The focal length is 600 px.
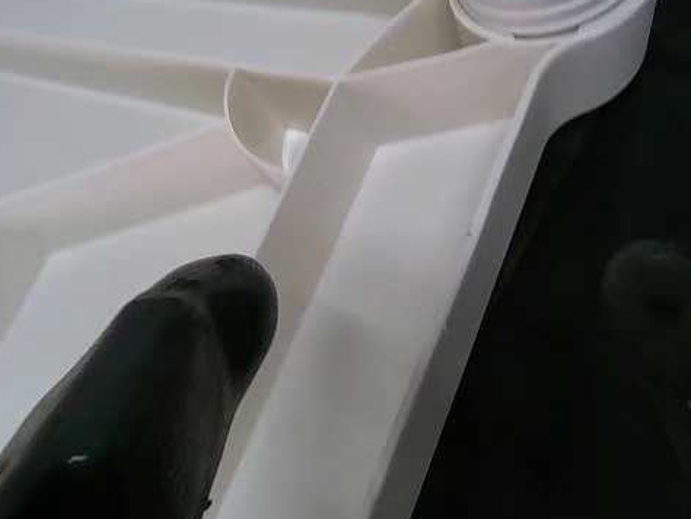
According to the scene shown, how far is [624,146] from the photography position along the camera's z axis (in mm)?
155

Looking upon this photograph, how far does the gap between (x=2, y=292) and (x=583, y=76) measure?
0.644 feet

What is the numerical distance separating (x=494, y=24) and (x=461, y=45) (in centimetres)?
3.2

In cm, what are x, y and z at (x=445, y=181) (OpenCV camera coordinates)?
(2.7, -2.1, 15.7)

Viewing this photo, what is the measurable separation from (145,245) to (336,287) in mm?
74

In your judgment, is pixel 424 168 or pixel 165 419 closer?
pixel 165 419

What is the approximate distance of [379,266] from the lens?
15.7 cm

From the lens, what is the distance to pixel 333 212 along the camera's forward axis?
0.17m

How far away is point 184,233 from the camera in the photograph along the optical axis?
193 mm

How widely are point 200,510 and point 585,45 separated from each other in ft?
0.41

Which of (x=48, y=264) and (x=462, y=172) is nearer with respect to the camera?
(x=462, y=172)

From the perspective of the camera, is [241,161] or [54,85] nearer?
[241,161]

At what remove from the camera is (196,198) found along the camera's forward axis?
0.19 meters

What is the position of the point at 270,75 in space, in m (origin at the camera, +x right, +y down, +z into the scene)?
(-0.022, -0.055, 0.178)

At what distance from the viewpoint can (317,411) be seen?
143 millimetres

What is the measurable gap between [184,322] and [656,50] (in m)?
0.15

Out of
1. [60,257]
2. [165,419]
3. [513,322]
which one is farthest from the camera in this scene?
[60,257]

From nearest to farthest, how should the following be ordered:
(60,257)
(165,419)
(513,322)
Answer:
(165,419) → (513,322) → (60,257)

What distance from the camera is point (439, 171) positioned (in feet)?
0.52

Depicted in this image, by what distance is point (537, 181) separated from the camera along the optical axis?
0.16 meters

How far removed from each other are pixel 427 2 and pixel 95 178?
11.7 cm

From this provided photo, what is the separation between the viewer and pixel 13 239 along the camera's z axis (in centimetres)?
21.1

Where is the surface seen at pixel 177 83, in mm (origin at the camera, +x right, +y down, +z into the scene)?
(-58, -61, 209)
